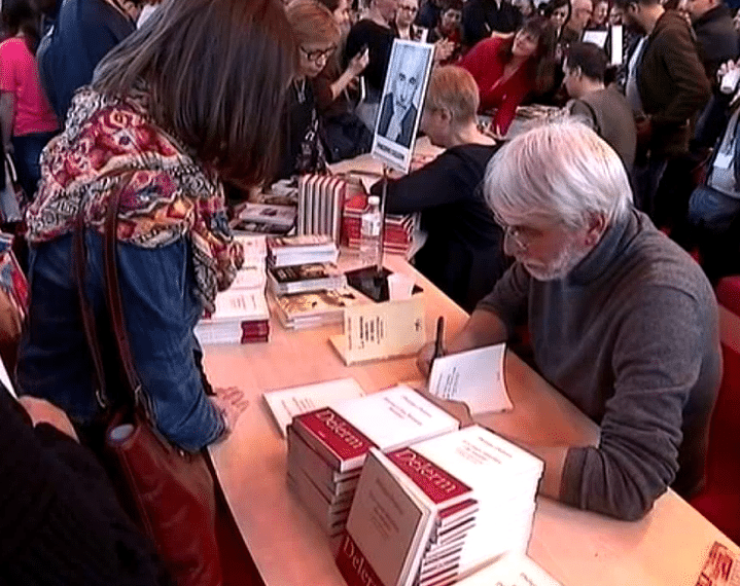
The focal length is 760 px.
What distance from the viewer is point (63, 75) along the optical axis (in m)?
2.45

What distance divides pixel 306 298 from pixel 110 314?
2.66ft

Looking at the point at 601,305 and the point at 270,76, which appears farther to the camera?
the point at 601,305

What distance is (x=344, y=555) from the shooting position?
1044 mm

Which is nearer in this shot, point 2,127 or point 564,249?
point 564,249

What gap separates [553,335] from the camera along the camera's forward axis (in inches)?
61.9

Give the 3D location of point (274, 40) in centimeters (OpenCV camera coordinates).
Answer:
(-14, -36, 107)

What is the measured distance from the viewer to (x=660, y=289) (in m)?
1.27

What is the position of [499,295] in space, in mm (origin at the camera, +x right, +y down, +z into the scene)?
(309, 6, 1804)

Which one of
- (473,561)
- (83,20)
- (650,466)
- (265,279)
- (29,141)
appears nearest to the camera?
(473,561)

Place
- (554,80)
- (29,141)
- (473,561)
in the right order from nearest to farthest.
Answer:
1. (473,561)
2. (29,141)
3. (554,80)

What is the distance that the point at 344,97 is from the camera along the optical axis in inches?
140

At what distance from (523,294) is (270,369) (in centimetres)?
63

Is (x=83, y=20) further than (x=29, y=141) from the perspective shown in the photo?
No

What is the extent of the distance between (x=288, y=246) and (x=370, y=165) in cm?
128

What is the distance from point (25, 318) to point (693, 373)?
1083mm

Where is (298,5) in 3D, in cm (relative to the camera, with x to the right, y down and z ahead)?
(-25, -102, 268)

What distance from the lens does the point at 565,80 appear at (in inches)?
151

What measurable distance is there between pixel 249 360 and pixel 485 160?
114 cm

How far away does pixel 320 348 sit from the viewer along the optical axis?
1.65 m

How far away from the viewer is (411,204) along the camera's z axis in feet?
7.79

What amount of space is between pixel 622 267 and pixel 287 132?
141 cm

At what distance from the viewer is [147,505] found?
3.44 feet
